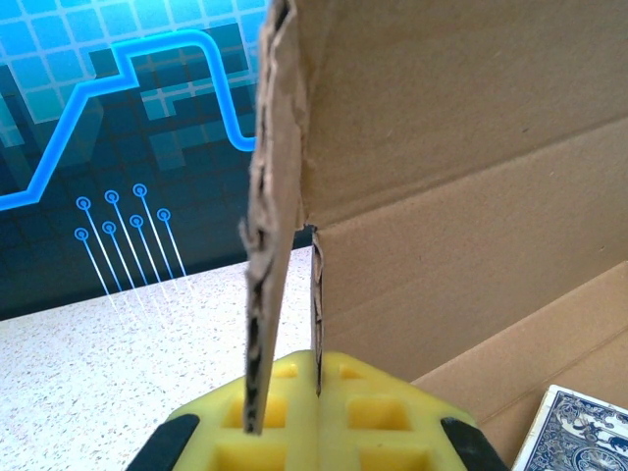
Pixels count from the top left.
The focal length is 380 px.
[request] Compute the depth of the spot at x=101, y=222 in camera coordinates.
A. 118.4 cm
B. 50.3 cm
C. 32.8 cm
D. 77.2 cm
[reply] B. 50.3 cm
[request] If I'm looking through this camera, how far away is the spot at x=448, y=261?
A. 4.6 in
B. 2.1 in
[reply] A. 4.6 in
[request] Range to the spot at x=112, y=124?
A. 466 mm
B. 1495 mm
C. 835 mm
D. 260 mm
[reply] A. 466 mm
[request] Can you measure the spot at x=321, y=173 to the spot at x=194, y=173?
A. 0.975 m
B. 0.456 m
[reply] B. 0.456 m
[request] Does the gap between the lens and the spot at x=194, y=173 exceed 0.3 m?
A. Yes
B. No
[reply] A. Yes
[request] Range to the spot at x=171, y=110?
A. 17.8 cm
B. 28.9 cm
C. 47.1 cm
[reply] C. 47.1 cm
